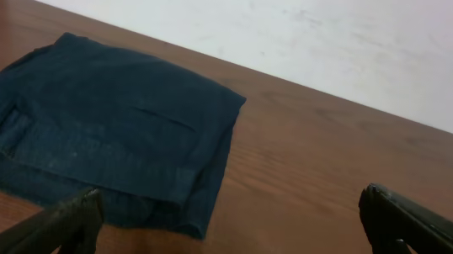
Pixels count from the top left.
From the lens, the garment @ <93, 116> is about 0.280 metres away.
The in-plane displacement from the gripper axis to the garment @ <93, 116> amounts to 0.143 metres to the left and 0.063 metres down.
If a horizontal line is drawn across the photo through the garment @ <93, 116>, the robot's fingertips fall below it.
